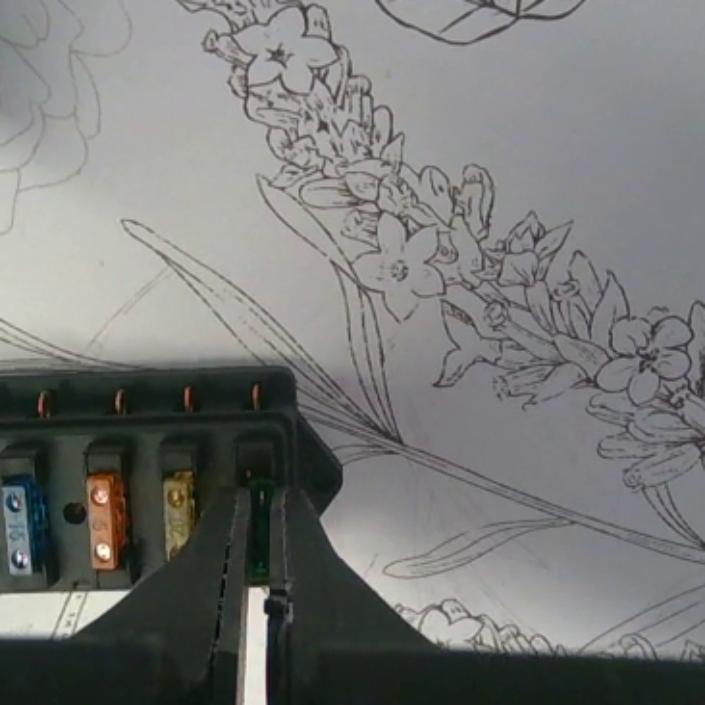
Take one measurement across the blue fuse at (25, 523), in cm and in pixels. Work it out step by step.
Physical size ≈ 2.1 cm
Edge pixels: (23, 478), (28, 574)
Size in the image = √((28 - 23)² + (574 - 478)²) = 96 px
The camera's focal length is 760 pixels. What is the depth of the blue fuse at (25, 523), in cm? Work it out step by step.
Depth = focal length × physical size / size in the image = 760 × 2.1 / 96 = 16.6 cm
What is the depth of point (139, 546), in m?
0.164
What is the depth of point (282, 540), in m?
0.113
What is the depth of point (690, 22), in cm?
16.3
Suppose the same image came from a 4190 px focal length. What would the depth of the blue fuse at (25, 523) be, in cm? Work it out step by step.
Depth = focal length × physical size / size in the image = 4190 × 2.1 / 96 = 91.7 cm
